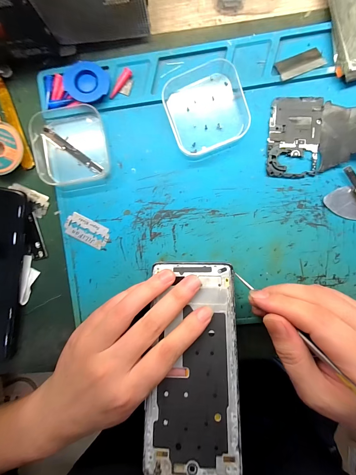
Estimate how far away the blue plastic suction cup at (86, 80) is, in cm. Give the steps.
Endpoints: (63, 82), (110, 82)
Actual span ≈ 4.0 cm
Span in pixels = 110 - 63 = 47 px
Focal length ≈ 230 px
Depth = focal length × actual span / span in pixels = 230 × 4.0 / 47 = 19.6 cm
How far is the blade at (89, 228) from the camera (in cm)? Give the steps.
Endpoints: (65, 220), (108, 241)
Actual span ≈ 4.4 cm
Span in pixels = √((108 - 65)² + (241 - 220)²) = 48 px
Depth = focal length × actual span / span in pixels = 230 × 4.4 / 48 = 21.1 cm
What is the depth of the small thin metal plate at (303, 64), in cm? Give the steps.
Endpoints: (278, 73), (322, 56)
Actual span ≈ 4.0 cm
Span in pixels = √((322 - 278)² + (73 - 56)²) = 47 px
Depth = focal length × actual span / span in pixels = 230 × 4.0 / 47 = 19.6 cm
